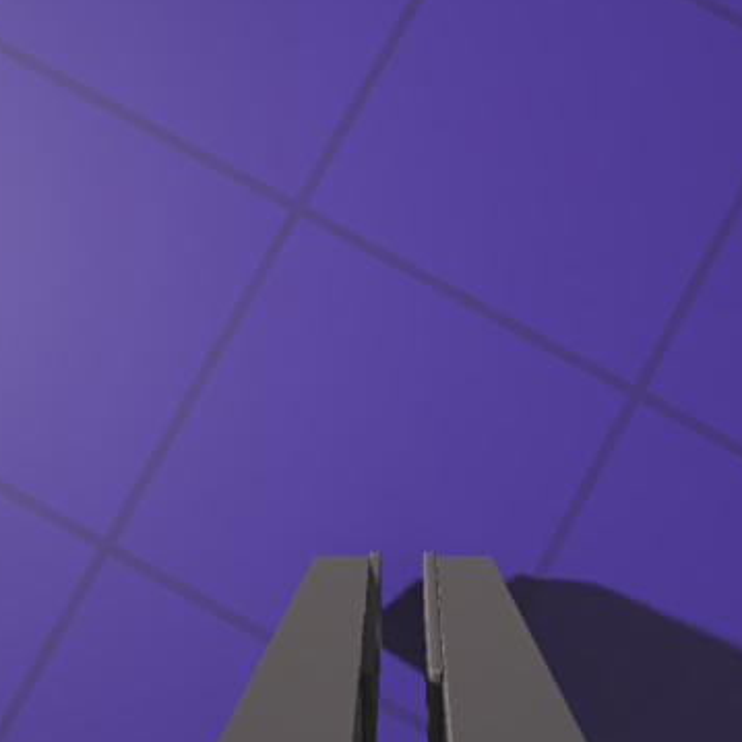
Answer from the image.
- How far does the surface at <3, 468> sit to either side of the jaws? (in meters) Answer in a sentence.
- The left/right gap between the gripper fingers and the surface at <3, 468> measures 0.046 meters left.
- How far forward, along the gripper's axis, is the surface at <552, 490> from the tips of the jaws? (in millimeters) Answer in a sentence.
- Along the gripper's pointing direction, the surface at <552, 490> lies ahead of the fingertips by 7 millimeters.
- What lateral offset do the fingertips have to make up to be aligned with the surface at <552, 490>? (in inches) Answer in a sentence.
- To be in line with the surface at <552, 490>, the fingertips should slide 0.7 inches right.
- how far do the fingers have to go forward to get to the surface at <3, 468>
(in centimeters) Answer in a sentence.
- The approach-axis offset between the TCP and the surface at <3, 468> is 0.8 centimeters.
